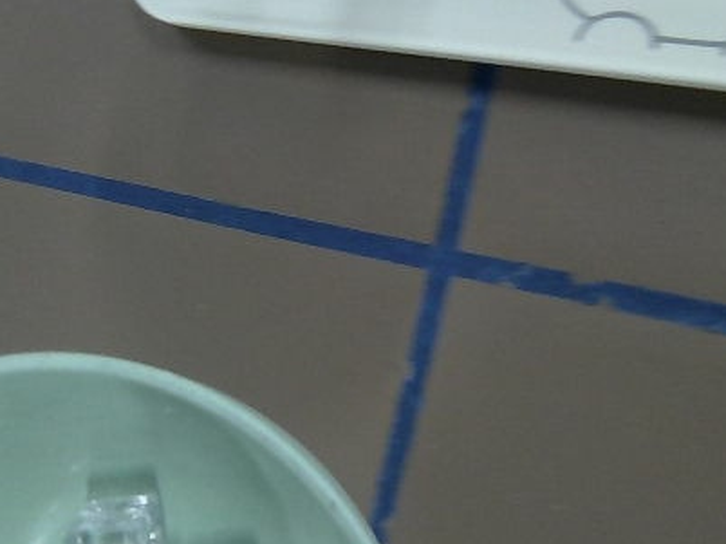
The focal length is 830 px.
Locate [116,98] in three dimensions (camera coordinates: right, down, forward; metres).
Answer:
(-0.110, -0.077, 0.370)

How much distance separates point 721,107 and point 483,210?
0.09 m

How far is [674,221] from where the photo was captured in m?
0.29

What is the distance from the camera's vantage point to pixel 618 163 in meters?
0.30

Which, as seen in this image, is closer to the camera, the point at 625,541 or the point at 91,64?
the point at 625,541

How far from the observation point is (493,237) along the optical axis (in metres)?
0.31

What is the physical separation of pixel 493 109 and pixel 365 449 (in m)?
0.14

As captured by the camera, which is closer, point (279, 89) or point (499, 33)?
point (499, 33)

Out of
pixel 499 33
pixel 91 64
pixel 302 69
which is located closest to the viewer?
pixel 499 33

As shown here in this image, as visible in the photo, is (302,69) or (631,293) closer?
(631,293)

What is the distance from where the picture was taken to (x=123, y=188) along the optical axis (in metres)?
0.37

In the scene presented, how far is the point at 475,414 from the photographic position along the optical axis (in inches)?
12.23

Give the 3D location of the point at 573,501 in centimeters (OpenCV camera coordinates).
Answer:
(7.5, 8.1, 29.8)

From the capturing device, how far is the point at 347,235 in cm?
33.1

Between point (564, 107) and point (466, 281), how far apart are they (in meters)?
0.07

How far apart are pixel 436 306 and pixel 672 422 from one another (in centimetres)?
9.2

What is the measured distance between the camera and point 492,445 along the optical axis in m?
0.31

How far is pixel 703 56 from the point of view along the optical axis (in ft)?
0.95

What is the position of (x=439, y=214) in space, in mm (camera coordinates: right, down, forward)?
(29, -22, 319)

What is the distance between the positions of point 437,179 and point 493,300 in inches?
2.00

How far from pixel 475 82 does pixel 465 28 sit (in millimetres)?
21

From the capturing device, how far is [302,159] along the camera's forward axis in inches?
13.33

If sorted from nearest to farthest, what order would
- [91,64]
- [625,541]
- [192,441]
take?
[192,441] → [625,541] → [91,64]
